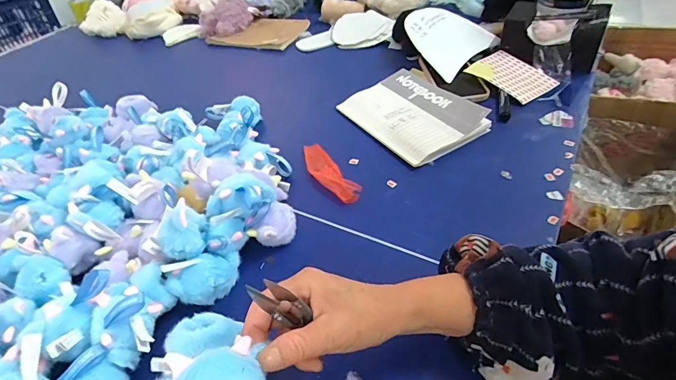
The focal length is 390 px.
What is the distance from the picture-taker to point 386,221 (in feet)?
1.518

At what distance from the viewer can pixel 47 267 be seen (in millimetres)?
407

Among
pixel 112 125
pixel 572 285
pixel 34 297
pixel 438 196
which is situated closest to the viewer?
pixel 572 285

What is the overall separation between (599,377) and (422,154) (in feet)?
1.022

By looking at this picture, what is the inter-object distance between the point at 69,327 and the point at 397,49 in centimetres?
69.0

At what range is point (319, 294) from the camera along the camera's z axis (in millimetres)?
283

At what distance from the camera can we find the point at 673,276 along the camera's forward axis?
0.266m

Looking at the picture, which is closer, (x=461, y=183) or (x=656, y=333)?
(x=656, y=333)

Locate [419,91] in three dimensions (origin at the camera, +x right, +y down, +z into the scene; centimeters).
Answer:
(12.9, -15.7, 62.8)

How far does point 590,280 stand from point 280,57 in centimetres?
70.3

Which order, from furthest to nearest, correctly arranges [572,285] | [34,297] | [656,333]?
[34,297] → [572,285] → [656,333]

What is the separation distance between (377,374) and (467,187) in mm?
261

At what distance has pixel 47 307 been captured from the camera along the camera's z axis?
34.4 cm

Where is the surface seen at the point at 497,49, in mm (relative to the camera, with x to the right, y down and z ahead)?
(282, -249, 698)

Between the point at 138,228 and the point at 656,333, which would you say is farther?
the point at 138,228

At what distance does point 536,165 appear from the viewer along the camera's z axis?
50.7 centimetres

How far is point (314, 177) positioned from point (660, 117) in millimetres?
985

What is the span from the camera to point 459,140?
53.9 cm

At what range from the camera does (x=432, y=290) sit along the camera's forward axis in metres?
0.315

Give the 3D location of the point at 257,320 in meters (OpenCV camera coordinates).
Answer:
(-0.056, 0.090, 0.273)

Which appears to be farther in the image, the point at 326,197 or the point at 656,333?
the point at 326,197

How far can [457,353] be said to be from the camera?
13.29 inches

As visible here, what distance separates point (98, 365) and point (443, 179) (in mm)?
411
